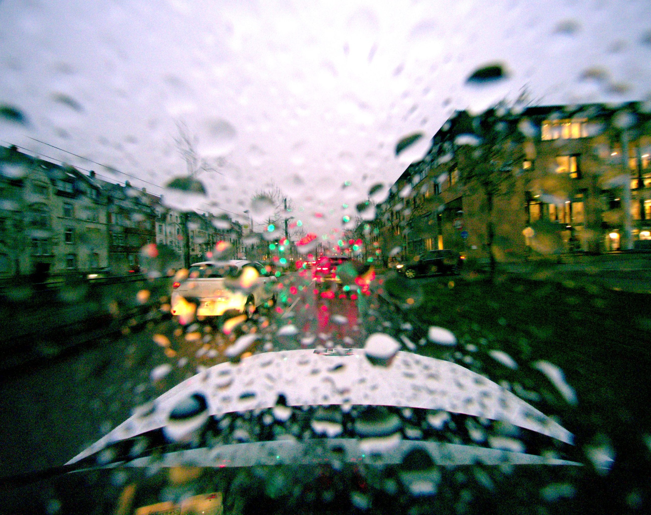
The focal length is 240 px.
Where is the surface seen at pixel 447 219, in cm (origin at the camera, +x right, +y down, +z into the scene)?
(544, -165, 1127)

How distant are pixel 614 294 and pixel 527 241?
24708mm

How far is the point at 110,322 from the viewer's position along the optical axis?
17.2 ft

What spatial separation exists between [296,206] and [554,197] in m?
27.7

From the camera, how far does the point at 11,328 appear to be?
3.64m

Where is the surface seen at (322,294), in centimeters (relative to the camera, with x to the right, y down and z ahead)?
(-32, 150, 972)

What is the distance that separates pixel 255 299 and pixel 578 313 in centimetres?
699

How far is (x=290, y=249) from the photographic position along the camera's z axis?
110 feet

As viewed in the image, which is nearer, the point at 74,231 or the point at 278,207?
the point at 278,207

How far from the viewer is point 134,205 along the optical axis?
4699 centimetres

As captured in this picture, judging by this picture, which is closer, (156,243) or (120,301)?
(120,301)

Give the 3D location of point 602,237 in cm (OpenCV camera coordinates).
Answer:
(2527, -173, 2255)

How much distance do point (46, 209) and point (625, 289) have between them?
171ft

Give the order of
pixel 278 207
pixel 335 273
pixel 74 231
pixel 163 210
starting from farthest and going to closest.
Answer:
pixel 163 210
pixel 74 231
pixel 278 207
pixel 335 273

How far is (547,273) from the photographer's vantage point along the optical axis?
11057 millimetres

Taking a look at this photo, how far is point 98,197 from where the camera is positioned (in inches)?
1539

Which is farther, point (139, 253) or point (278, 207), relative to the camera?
point (139, 253)

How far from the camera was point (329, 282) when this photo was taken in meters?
9.77

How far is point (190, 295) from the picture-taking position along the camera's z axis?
16.0 ft

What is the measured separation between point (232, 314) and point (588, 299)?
320 inches

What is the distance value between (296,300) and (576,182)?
2894cm

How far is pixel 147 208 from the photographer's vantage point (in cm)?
4957

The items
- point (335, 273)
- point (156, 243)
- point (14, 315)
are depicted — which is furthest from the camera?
point (156, 243)
